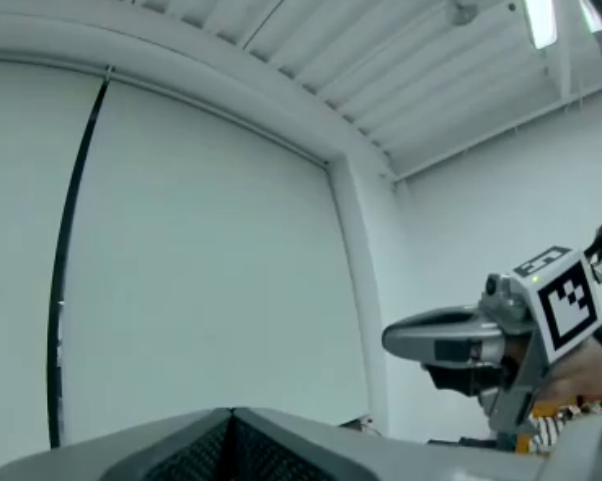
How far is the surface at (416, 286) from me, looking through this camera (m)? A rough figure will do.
2.3m
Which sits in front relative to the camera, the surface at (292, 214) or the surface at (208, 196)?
the surface at (208, 196)
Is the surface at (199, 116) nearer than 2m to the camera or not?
yes
